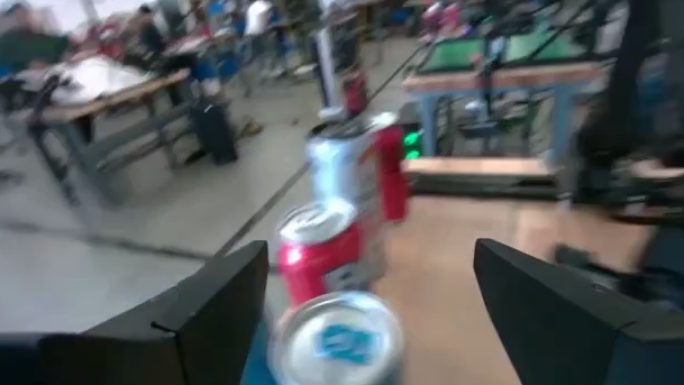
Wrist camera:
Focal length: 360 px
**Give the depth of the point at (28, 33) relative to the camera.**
131.3 in

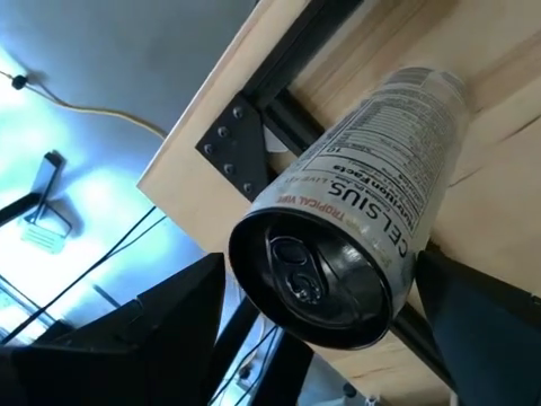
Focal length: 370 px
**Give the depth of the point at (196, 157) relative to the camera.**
12.0 in

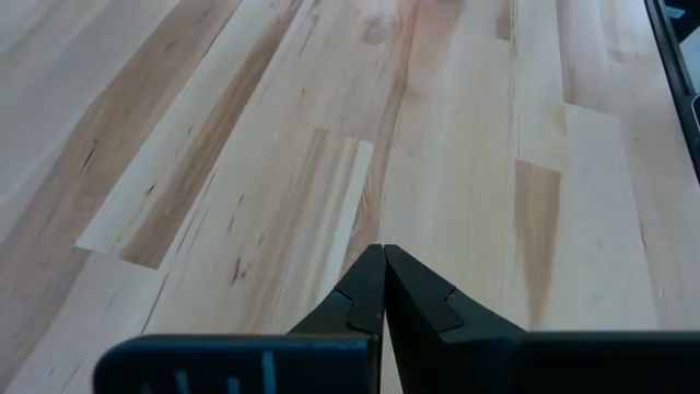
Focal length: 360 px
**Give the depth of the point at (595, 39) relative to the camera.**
12.4 in

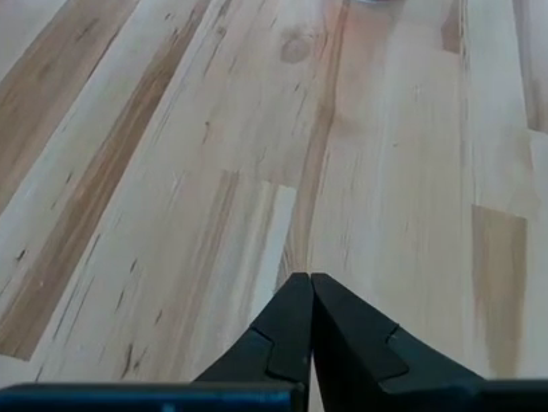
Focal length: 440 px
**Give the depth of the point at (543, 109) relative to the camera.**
11.2 in

